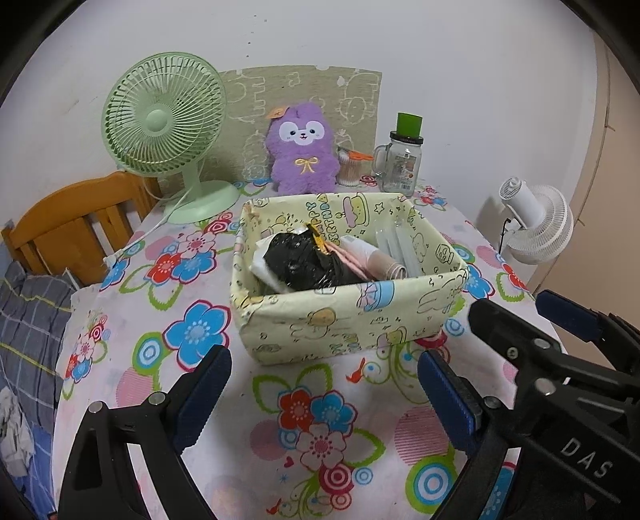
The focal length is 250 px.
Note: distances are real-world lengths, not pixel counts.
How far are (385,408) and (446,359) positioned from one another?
0.089 meters

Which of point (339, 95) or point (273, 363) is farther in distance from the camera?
point (339, 95)

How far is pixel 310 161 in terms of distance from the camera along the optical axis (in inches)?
17.03

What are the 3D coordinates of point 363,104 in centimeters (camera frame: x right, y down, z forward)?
(9.4, -41.0, 46.5)

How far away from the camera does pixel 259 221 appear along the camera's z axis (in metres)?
0.273

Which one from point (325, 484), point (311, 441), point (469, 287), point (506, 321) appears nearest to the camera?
point (506, 321)

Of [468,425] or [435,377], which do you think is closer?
[468,425]

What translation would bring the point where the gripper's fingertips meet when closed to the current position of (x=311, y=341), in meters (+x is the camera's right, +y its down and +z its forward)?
(-0.009, 0.016, 0.067)

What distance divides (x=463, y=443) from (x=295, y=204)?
0.264 m

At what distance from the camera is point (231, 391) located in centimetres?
20.2

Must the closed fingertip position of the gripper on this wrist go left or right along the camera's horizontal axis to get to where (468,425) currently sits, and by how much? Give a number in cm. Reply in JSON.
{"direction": "right", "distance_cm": 4.8}

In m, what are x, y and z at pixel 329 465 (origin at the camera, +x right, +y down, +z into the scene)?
(0.005, 0.151, 0.159)

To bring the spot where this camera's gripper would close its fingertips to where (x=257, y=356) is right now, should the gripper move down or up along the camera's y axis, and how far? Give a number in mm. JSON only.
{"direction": "down", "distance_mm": 33}

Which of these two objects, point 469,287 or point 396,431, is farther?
point 469,287

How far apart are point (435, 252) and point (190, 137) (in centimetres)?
37.1

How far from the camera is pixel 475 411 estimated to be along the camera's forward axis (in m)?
0.062

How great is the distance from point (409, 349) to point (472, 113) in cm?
67.7

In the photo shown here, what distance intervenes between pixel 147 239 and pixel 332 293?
407 mm

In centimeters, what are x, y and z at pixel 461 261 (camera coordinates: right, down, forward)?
(12.2, -1.6, 19.2)

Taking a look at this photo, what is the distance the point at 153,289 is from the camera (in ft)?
0.945

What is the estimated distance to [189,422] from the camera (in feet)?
0.222

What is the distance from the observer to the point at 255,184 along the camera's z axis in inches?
21.04

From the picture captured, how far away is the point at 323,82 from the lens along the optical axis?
1.371 feet

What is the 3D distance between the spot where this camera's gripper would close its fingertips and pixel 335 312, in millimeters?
40

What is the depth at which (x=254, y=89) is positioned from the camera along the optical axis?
0.406m

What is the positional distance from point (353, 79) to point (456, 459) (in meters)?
0.673

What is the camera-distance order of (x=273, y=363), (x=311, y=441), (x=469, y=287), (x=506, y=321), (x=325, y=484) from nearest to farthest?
(x=506, y=321)
(x=325, y=484)
(x=311, y=441)
(x=273, y=363)
(x=469, y=287)
